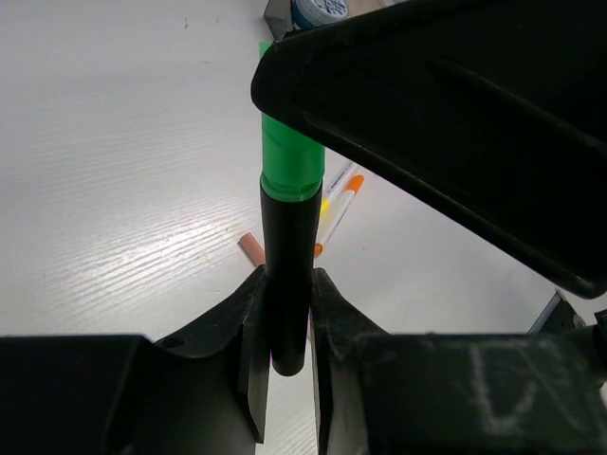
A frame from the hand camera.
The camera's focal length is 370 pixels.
Input: camera to pixel (524, 27) distance pls
Round it. Don't use digits.
Output: Six centimetres.
Input: Estimate the real-world distance between the highlighter at (286, 246) and pixel (282, 131). Round it. Don't use digits.
Output: Three centimetres.
Input: What is the direct line distance between pixel (431, 231) and the orange-tipped pen at (343, 194)? Round it. Don't use digits.
Output: Thirteen centimetres.
Input: Give me the range from the camera to the highlighter at (286, 246). Round it. Don't use digits.
Output: Ten centimetres.
